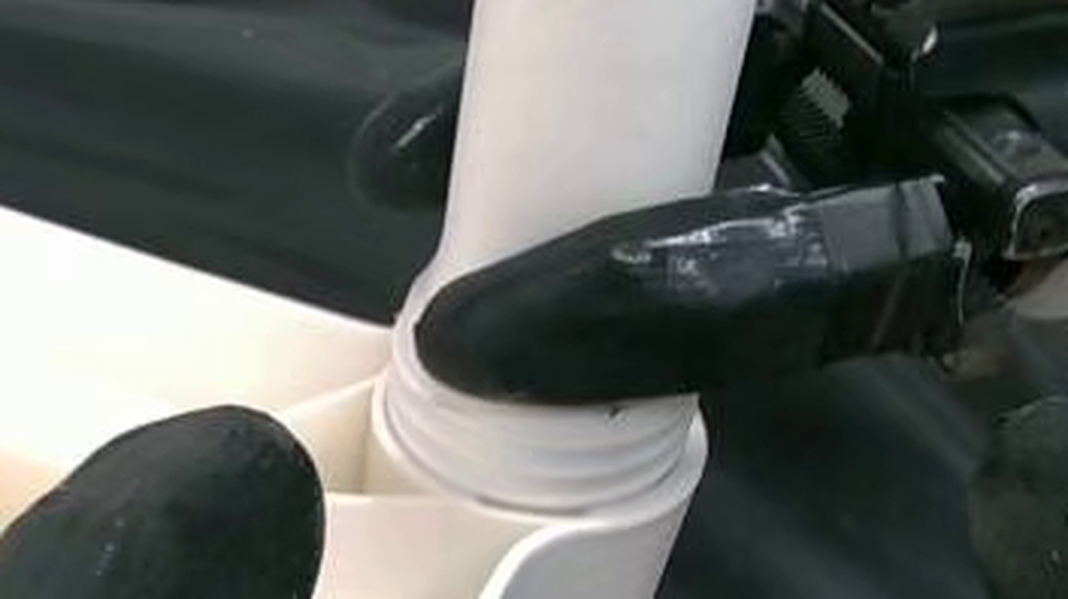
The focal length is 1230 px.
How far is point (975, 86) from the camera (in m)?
0.176
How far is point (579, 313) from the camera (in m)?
0.165
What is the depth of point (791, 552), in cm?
24.8
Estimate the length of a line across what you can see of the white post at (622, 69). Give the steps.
True size: about 3.6 cm
Endpoints: (474, 40), (732, 91)
Apparent size = sqrt((732 - 474)^2 + (91 - 40)^2) = 263 px
